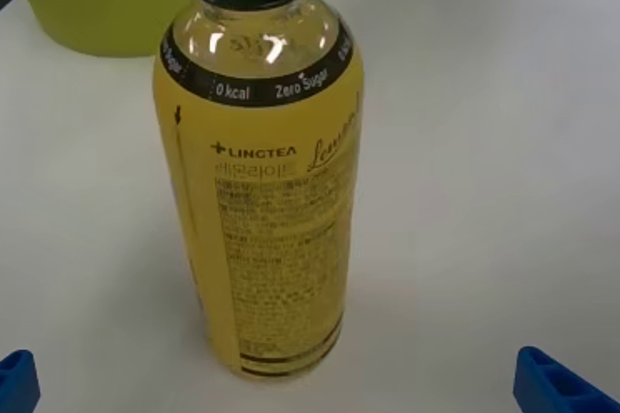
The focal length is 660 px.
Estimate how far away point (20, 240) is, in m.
0.344
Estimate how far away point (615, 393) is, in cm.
28.2
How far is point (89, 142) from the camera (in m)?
0.392
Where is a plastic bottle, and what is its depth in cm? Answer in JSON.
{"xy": [259, 105], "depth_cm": 16.9}
